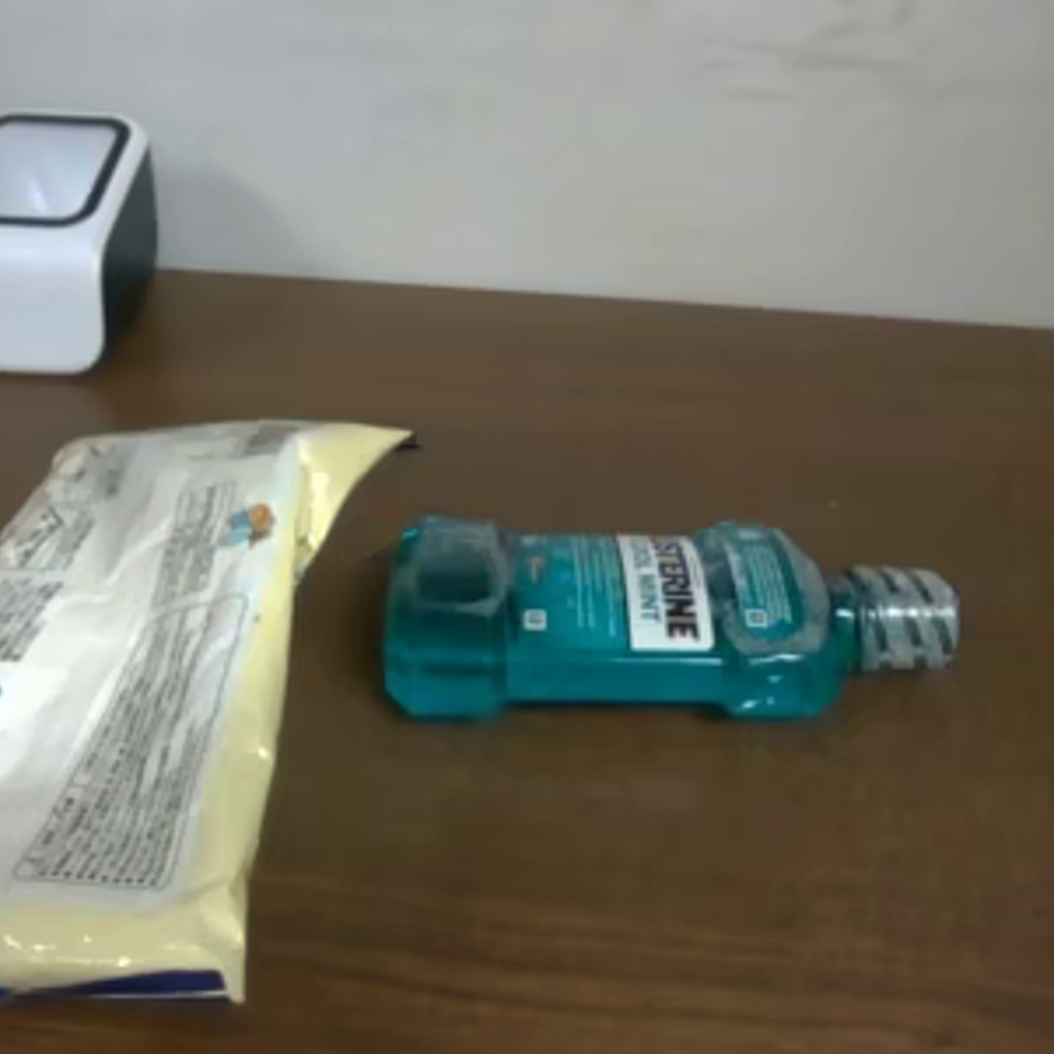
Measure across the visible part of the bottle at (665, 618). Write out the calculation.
Actual span ≈ 17.5 cm
Edge pixels: (386, 618), (957, 618)
Span in the image = 957 − 386 = 571 px
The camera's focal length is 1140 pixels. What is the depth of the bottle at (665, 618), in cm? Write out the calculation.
Depth = focal length × actual span ÷ span in the image = 1140 × 17.5 ÷ 571 = 34.9 cm
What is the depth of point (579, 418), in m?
0.51
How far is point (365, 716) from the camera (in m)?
0.34
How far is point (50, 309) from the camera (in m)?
0.50
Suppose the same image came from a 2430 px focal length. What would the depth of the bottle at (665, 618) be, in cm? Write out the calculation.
Depth = focal length × actual span ÷ span in the image = 2430 × 17.5 ÷ 571 = 74.5 cm
